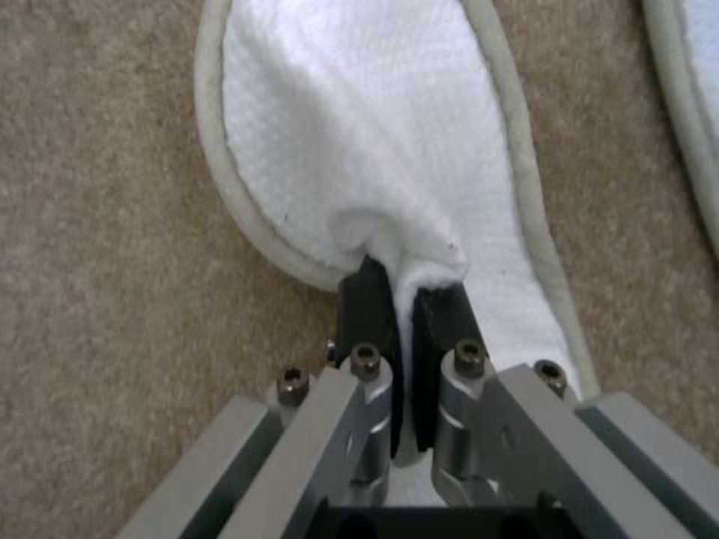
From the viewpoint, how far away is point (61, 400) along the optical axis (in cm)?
13.2

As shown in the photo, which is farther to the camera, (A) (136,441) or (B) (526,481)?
(A) (136,441)

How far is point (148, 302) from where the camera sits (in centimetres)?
13.5

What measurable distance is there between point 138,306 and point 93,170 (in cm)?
4.1

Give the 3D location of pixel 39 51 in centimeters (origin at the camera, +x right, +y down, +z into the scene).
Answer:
(-11.5, -5.9, 12.9)

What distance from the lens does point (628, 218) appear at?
0.149 m

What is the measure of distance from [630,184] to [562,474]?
12.6 cm

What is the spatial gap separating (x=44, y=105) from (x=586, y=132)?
205mm

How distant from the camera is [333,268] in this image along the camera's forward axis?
0.428 ft

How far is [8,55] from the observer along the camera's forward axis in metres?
0.128

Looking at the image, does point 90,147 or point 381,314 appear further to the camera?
point 90,147

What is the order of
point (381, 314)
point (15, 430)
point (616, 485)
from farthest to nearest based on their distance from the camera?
point (15, 430) > point (381, 314) > point (616, 485)

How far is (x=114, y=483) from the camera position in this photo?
133 millimetres

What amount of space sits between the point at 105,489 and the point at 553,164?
19.5cm

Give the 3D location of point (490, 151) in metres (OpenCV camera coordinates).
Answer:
(0.047, -0.032, 0.132)

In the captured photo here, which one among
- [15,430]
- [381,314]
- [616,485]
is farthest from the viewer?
[15,430]

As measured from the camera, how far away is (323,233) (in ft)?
0.418

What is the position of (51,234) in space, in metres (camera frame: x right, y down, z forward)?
(-0.113, -0.010, 0.131)

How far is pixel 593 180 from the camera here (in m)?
0.147

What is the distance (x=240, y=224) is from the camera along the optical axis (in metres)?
0.127

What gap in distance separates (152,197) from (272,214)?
4.8 cm

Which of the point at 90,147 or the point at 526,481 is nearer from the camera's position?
the point at 526,481

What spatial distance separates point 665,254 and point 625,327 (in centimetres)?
2.8
